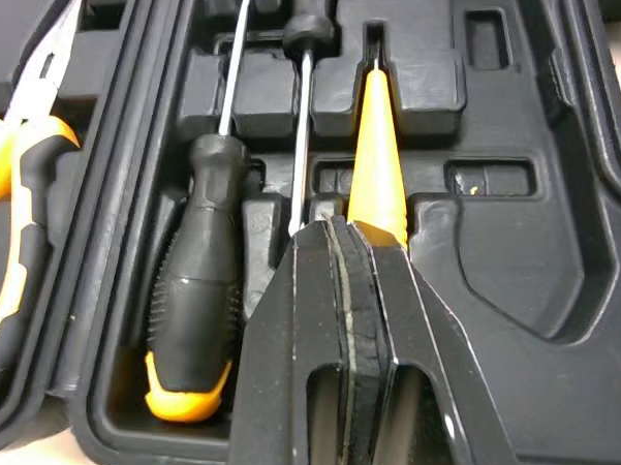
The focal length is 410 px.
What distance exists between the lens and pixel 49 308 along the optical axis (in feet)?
0.36

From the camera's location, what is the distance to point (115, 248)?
0.12m

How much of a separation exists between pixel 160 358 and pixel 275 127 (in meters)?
0.08

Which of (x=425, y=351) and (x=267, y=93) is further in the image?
(x=267, y=93)

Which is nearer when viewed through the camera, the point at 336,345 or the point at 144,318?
the point at 336,345

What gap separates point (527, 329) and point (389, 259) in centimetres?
5.5

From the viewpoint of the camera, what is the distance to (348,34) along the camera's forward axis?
0.14 meters

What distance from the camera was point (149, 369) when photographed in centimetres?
10.5

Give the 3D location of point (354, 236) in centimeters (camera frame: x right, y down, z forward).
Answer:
(0.9, 0.1, 8.5)

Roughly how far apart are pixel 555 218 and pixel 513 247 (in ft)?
0.05

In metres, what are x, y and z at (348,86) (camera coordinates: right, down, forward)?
(0.013, -0.049, 0.134)

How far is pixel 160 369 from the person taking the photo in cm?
10.3

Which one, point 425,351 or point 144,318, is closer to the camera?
point 425,351

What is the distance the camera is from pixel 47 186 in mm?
128

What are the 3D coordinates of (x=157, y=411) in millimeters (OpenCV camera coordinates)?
(-38, 45, 102)

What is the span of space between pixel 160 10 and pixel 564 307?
6.54 inches

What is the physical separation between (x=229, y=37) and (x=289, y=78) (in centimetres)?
4.2

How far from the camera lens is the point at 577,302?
0.365ft

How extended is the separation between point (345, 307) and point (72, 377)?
0.08 metres

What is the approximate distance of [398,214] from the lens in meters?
0.11

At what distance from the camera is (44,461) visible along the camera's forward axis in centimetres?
13.2
